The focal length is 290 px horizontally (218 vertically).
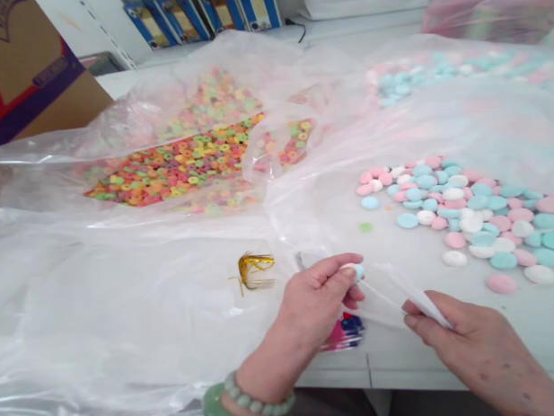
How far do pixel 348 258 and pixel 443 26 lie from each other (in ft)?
2.575

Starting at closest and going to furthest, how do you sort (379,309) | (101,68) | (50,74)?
(379,309)
(50,74)
(101,68)

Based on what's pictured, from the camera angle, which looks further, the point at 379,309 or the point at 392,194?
the point at 392,194

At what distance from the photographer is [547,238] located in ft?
1.046

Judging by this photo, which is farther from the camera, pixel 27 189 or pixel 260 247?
pixel 27 189

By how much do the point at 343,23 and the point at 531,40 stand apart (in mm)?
579

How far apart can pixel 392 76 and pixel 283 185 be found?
334 mm

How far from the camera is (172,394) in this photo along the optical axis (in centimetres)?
31.3

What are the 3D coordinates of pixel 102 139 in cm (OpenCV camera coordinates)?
(-22.7, -12.0, 39.5)

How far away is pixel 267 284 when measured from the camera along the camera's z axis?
0.379 m

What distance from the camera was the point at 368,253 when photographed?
36.7cm

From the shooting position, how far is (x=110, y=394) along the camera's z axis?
32.4 cm

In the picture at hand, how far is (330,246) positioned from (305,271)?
10.6cm

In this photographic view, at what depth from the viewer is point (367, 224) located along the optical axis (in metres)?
0.398

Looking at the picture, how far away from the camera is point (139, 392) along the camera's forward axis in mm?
323

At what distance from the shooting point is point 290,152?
482 mm

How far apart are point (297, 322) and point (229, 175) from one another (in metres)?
0.364

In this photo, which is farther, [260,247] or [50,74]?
[50,74]

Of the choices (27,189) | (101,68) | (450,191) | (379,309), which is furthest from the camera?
(101,68)

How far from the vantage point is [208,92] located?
53.7cm

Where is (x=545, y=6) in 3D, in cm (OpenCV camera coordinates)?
(54.3, -54.2, 52.1)

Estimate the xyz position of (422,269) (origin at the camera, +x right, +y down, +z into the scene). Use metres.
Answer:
(0.178, 0.100, 0.340)

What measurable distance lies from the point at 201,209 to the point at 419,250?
33.1 centimetres
